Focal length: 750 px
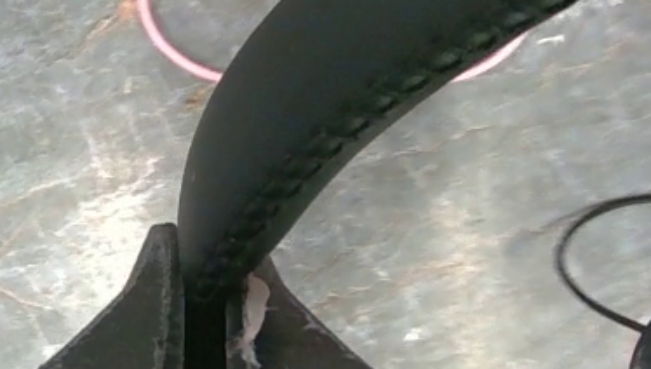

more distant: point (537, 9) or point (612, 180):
Point (612, 180)
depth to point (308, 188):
9.2 cm
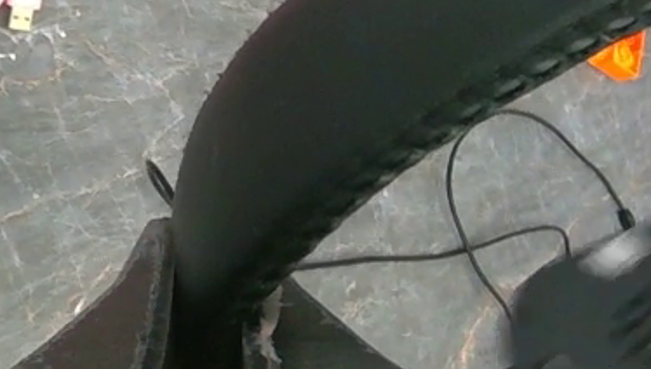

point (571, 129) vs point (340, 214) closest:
Point (340, 214)
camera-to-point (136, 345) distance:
8.1 cm
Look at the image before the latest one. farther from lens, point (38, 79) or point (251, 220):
Point (38, 79)
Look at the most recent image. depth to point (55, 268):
38.6 cm
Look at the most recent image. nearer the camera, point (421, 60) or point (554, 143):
Point (421, 60)
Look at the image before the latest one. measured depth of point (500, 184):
36.2 cm
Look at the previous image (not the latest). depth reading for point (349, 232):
35.4 cm
